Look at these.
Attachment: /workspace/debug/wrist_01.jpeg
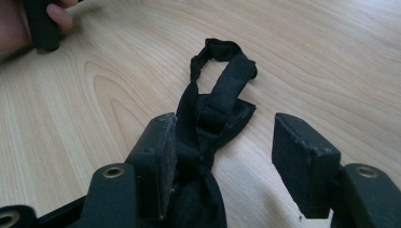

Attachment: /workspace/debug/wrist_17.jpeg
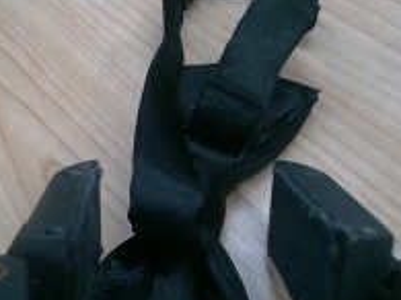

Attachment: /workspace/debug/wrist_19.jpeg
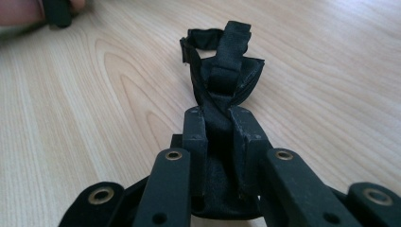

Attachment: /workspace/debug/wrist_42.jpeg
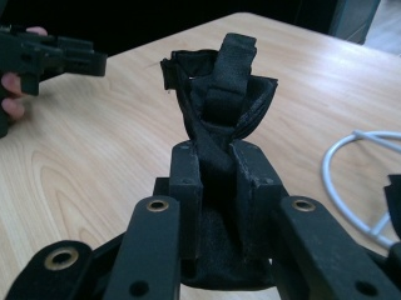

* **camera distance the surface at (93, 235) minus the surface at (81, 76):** -181 mm
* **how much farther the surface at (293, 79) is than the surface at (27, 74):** 110 mm
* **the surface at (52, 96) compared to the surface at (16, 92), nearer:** the surface at (16, 92)
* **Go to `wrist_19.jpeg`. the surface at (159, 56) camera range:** 180 mm
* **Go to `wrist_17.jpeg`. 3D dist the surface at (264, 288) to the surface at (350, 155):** 46 mm
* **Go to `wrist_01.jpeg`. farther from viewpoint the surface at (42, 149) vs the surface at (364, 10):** the surface at (364, 10)
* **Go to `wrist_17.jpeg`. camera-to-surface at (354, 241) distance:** 71 mm
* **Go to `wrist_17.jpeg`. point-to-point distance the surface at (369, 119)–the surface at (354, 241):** 71 mm
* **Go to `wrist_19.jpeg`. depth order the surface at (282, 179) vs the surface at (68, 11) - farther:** the surface at (68, 11)
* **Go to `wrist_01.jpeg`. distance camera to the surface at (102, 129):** 172 mm
